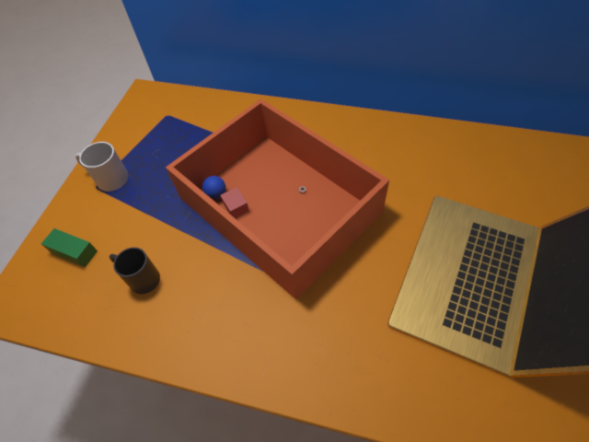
Given the mug at (106, 172) and point (190, 50), return the one closer to the camera. -> the mug at (106, 172)
Given the block at (235, 203) and point (135, 121), return the one closer to the camera. -> the block at (235, 203)
Given point (571, 224) and the ball at (213, 187), return the one closer to the camera. -> point (571, 224)
Given point (458, 17) and point (47, 168), return the one closer to the camera. -> point (458, 17)
What distance is there between the mug at (106, 172) and the ball at (213, 187)? Round it. -> about 27 centimetres
Camera-to-point (383, 46) range? Round it. -> about 114 centimetres
